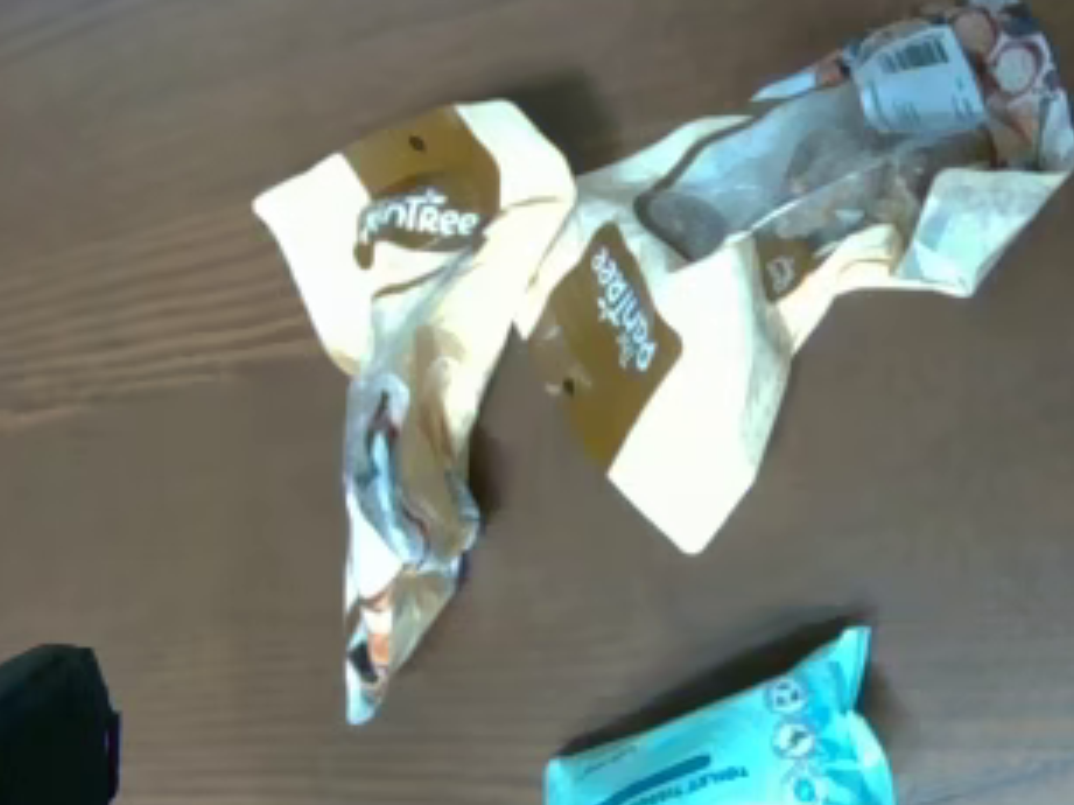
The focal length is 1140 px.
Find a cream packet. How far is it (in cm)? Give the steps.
Location: (869, 187)
Edge pixels: (575, 425), (1019, 4)
Size in the image = sqrt((1019 - 575)**2 + (425 - 4)**2) = 612 px
Real size ~ 22.0 cm
Depth = focal length * real size / size in the image = 1140 * 22.0 / 612 = 41.0 cm
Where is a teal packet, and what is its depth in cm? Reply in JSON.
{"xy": [760, 768], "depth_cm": 34.1}
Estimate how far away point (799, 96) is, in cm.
43.4
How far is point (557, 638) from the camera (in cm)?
41.8
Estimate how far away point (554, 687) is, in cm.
41.4
